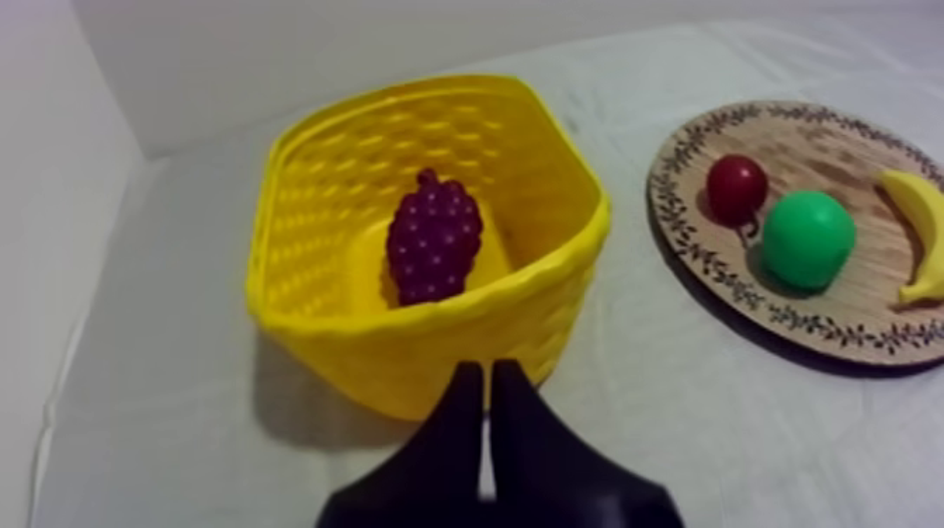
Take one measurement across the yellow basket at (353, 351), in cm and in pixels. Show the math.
True size ≈ 18.5 cm
Edges: (248, 303), (602, 190)
Size in pixels = √((602 − 248)² + (303 − 190)²) = 372 px
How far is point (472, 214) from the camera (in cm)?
37.9
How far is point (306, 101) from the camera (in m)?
0.647
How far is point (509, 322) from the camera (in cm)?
24.8
